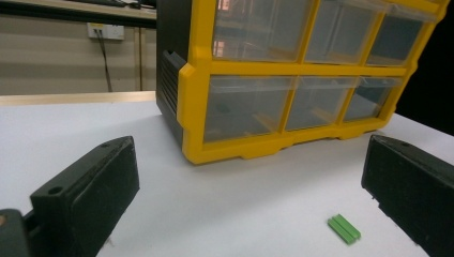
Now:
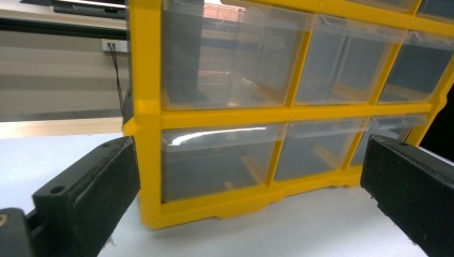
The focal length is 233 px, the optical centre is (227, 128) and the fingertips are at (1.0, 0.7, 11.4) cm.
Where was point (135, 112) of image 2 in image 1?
[189, 59]
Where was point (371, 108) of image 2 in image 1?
[360, 69]
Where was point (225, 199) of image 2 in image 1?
[249, 142]
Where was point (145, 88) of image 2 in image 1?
[201, 37]
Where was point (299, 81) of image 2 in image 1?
[308, 42]
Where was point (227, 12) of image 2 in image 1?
out of view
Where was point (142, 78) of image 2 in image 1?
[201, 27]
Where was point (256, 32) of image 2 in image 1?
out of view
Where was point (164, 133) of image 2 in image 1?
[211, 77]
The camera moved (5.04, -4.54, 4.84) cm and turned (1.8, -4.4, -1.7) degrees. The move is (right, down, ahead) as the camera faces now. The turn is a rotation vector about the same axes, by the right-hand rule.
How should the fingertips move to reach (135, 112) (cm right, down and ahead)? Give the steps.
Same point in image 1: (189, 59)
Lens distortion: small
With the camera's turn undone = (189, 59) rotated by (-1.8, 4.4, 1.7) degrees = (209, 67)
Parallax in x = 209 - 135 = 74 px
Pixels from centre = 209 - 227 = -18 px
Depth = (focal length * move right - pixels from centre * move ahead) / parallax = (233 * 5.04 - (-18) * 4.84) / 74 = (1174.32 - (-87.12)) / 74 = 1261.44 / 74 = 17.0 cm
Right of the camera = (x - centre x) * depth / focal length = (135 - 227) * 17.0 / 233 = -6.7 cm
Down from the camera = (y - centre y) * depth / focal length = (112 - 128) * 17.0 / 233 = -1.2 cm
From the fingertips = (right, down, depth) - fingertips = (-6.7, -1.2, 17.0) - (1.0, 0.7, 11.4) = (-7.7, -1.9, 5.6) cm
Between the fingers? no
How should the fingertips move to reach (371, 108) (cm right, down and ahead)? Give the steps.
Same point in image 1: (360, 69)
Lens distortion: small
With the camera's turn undone = (360, 69) rotated by (-1.8, 4.4, 1.7) degrees = (385, 78)
Parallax in y = 78 - 108 = -30 px
Pixels from centre = 78 - 128 = -50 px
Depth = (focal length * move down - pixels from centre * move ahead) / parallax = (233 * (-4.54) - (-50) * 4.84) / (-30) = (-1057.82 - (-242)) / (-30) = -815.82 / (-30) = 27.2 cm
Right of the camera = (x - centre x) * depth / focal length = (371 - 227) * 27.2 / 233 = 16.8 cm
Down from the camera = (y - centre y) * depth / focal length = (108 - 128) * 27.2 / 233 = -2.3 cm
From the fingertips = (right, down, depth) - fingertips = (16.8, -2.3, 27.2) - (1.0, 0.7, 11.4) = (15.8, -3.0, 15.8) cm
Between the fingers? no
